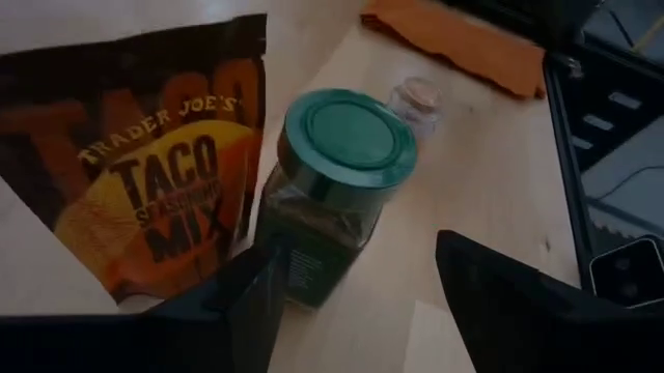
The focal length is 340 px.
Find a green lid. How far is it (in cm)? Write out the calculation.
Location: (335, 154)
Edge pixels: (292, 104), (392, 191)
Span in the image = sqrt((392 - 292)^2 + (191 - 104)^2) = 133 px
Physical span: about 4.6 cm
Depth = focal length * physical span / span in the image = 340 * 4.6 / 133 = 11.8 cm
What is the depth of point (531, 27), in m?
0.517
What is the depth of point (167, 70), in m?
0.096
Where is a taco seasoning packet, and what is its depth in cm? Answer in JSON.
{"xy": [132, 113], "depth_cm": 9.7}
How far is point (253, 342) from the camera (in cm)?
7.2
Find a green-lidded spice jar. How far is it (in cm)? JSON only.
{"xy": [369, 145], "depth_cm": 11.6}
